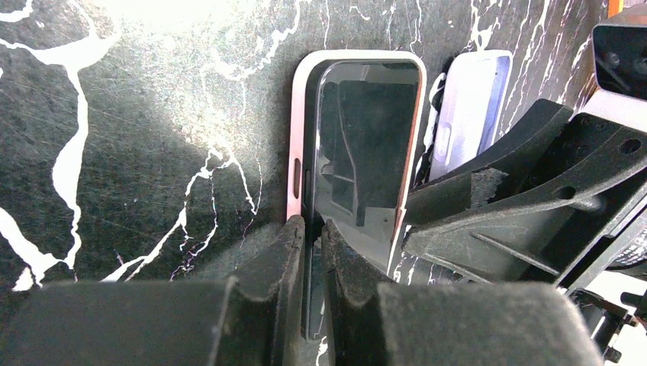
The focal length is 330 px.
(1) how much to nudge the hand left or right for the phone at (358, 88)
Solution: About 2 centimeters right.
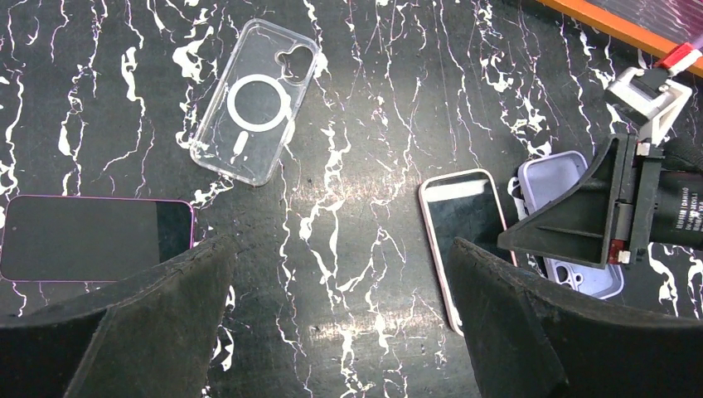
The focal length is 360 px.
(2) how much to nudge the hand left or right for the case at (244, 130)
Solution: About 9 centimeters left.
